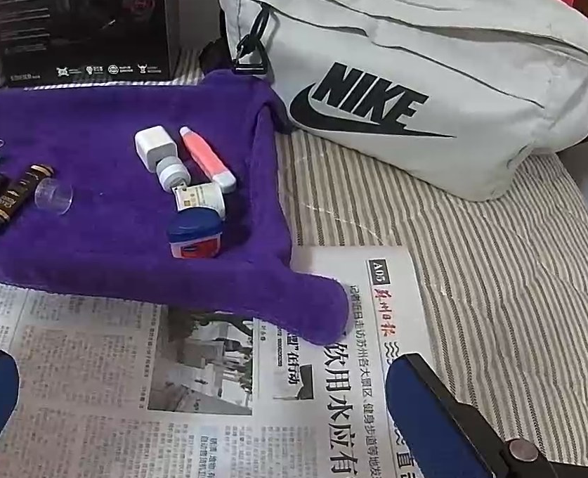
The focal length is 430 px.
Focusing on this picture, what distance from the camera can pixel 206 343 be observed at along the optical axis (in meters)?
0.26

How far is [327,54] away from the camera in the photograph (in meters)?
0.33

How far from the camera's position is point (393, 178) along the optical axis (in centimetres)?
38.8

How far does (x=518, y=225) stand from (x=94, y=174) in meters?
0.39

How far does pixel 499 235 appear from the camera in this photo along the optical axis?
14.10 inches

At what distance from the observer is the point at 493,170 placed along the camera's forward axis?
346 millimetres

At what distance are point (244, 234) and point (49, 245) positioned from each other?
0.15 meters

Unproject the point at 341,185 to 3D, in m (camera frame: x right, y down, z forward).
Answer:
(0.042, -0.046, 0.371)

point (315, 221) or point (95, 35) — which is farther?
point (95, 35)

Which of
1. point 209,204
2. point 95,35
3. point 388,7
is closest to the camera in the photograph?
point 209,204

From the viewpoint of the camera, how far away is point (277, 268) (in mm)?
255

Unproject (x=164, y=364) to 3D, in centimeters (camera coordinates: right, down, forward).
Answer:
(-7.6, 7.7, 24.6)

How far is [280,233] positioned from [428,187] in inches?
7.07

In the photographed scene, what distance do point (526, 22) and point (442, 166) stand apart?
0.484ft

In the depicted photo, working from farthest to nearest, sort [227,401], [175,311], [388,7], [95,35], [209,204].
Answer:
[95,35], [388,7], [209,204], [175,311], [227,401]

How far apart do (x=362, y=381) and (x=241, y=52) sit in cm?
28.0

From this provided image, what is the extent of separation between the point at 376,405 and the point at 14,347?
232 mm

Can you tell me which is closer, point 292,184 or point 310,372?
point 310,372

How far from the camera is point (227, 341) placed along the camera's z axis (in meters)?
0.26

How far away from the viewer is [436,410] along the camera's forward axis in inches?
3.41

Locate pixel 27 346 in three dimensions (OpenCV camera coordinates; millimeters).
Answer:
(-169, 72, 233)

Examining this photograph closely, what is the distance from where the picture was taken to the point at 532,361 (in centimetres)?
27.9
